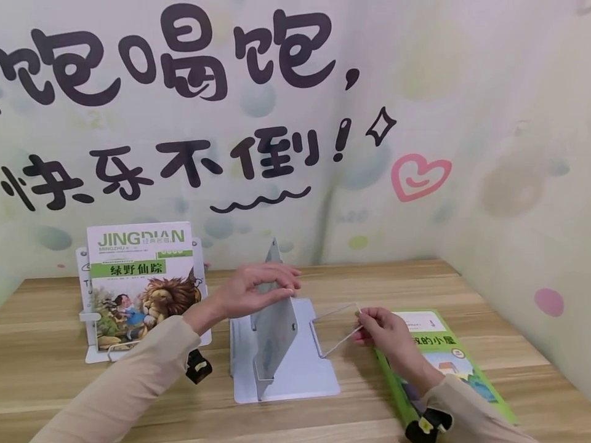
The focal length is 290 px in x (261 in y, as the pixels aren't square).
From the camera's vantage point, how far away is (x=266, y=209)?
0.597 metres

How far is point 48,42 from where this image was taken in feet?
1.169

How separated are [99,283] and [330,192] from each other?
464 millimetres

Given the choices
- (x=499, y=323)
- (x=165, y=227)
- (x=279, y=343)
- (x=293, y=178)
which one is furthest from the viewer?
(x=499, y=323)

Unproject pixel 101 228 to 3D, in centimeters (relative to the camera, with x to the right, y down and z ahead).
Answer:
(-32.2, 1.3, 45.3)

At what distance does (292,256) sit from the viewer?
2.292 feet

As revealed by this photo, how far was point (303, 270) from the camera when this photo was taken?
0.731 meters

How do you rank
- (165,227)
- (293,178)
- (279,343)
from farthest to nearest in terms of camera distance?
(293,178)
(165,227)
(279,343)

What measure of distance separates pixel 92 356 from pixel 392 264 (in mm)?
670

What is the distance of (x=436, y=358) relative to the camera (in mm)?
531

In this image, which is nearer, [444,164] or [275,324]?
[275,324]

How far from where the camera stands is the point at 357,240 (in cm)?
72.2

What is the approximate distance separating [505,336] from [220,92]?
0.704 metres

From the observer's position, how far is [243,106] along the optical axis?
0.467 meters

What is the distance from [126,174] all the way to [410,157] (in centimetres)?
54.6

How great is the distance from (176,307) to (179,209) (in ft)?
0.673

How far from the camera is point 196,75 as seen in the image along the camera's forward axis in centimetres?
42.7

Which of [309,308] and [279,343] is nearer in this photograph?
[279,343]

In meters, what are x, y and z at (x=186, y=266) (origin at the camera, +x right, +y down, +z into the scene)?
(-0.189, 0.087, 0.491)

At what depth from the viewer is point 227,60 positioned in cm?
42.4

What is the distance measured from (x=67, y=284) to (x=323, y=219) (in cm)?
59.0

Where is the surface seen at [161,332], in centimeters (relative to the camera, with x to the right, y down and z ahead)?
(-15.1, 13.9, 31.7)
